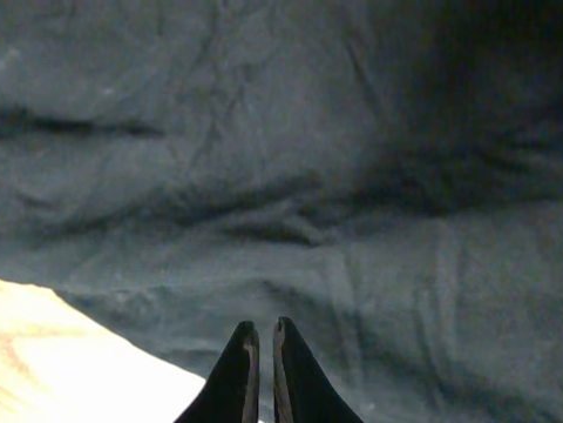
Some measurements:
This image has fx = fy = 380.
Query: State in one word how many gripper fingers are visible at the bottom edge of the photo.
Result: Two
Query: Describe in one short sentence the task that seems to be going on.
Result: The gripper seems to be handling or about to grasp a dark piece of fabric.
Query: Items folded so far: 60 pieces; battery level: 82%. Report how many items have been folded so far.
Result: So far, 60 pieces have been folded.
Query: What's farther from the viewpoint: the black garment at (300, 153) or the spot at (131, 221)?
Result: the spot at (131, 221)
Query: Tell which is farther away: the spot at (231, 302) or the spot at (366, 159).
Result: the spot at (231, 302)
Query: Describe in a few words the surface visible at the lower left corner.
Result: A pale, brightly lit surface, partly wood-toned
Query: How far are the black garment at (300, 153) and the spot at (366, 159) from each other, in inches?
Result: 1.1 inches
